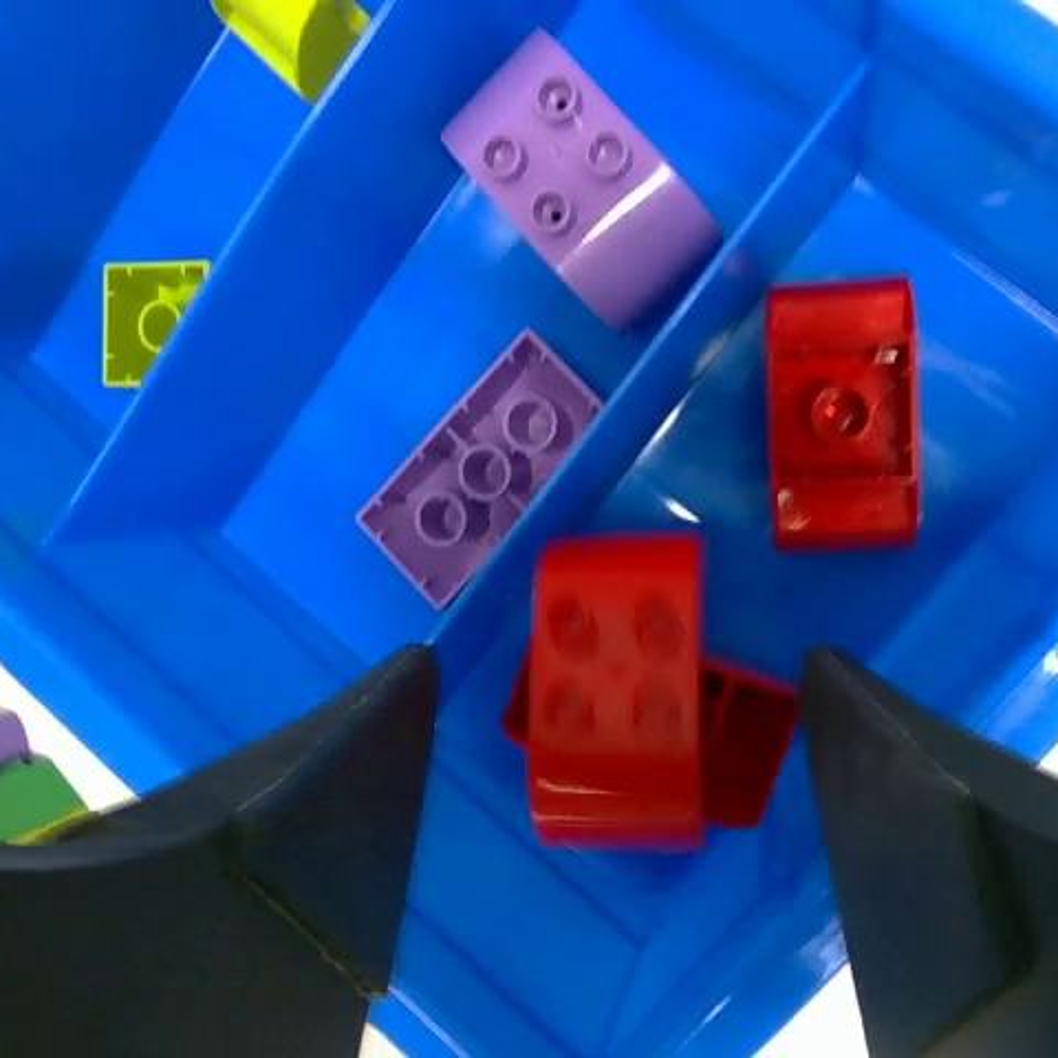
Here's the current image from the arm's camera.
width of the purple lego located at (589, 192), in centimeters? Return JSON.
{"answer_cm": 3.0}

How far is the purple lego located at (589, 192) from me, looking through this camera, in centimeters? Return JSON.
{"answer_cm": 17.8}

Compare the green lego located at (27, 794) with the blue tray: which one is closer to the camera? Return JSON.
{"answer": "blue tray"}

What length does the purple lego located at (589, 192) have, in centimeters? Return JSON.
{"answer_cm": 5.7}

